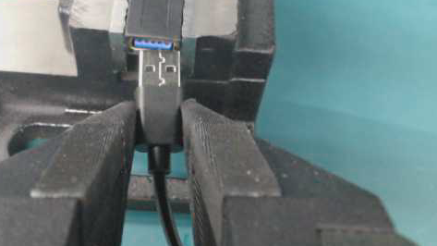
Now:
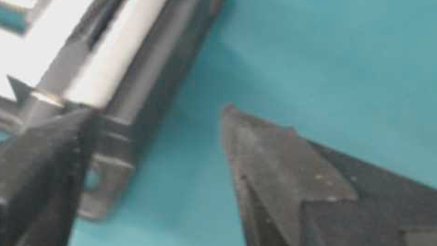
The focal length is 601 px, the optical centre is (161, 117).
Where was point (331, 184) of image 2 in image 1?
on the gripper
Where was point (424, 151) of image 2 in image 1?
out of view
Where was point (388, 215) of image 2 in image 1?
on the gripper
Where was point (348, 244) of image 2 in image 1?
on the gripper
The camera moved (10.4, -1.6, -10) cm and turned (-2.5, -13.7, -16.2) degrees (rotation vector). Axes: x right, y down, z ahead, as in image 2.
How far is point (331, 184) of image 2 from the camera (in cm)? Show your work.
Match in image 1: it moves with the camera, so can't triangulate
Estimated depth ~ 9.5 cm
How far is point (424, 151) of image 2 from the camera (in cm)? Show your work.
Match in image 1: out of view, so can't triangulate
Estimated depth ~ 32.6 cm
